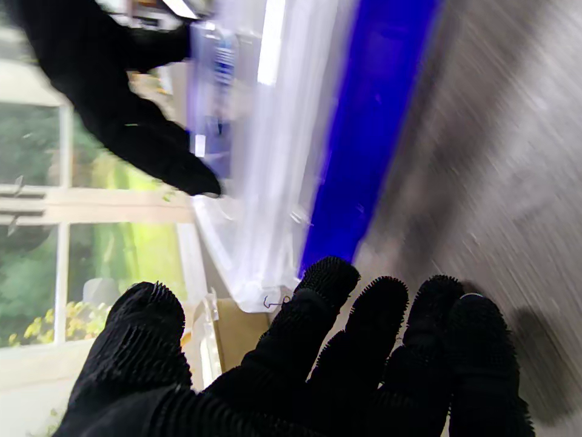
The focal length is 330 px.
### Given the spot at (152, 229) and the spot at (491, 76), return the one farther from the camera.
the spot at (152, 229)

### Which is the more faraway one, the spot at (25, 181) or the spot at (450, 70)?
the spot at (25, 181)

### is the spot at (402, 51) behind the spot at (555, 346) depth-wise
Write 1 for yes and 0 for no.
1

